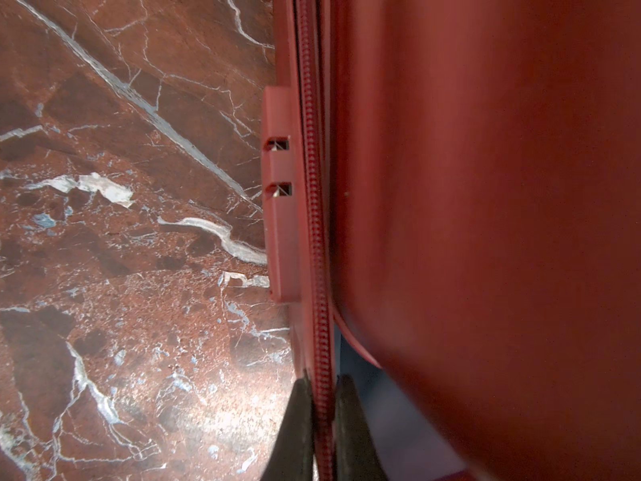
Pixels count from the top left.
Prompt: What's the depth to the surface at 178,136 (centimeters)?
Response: 19.0

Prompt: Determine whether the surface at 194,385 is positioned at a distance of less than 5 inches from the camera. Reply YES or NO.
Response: NO

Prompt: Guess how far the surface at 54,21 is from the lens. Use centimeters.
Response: 17.6

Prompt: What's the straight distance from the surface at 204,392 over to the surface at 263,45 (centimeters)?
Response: 24.1

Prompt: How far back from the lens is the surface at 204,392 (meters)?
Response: 0.184

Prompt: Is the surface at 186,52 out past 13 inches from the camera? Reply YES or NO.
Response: NO

